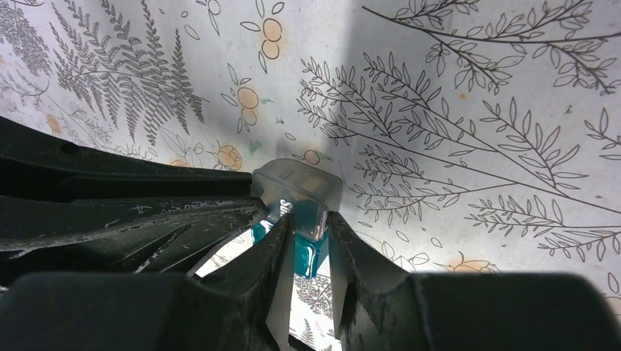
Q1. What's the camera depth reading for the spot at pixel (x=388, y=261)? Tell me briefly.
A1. Estimated at 0.087 metres.

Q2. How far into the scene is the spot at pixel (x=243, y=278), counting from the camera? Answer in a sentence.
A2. I'd say 0.072 metres.

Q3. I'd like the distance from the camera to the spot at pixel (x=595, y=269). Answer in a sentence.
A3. The depth is 0.114 metres.

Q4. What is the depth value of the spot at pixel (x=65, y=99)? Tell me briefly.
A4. Approximately 0.253 metres.

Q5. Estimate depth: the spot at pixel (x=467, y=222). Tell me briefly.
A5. Estimated at 0.130 metres.

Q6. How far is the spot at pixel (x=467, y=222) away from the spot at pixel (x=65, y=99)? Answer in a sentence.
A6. I get 0.303 metres.

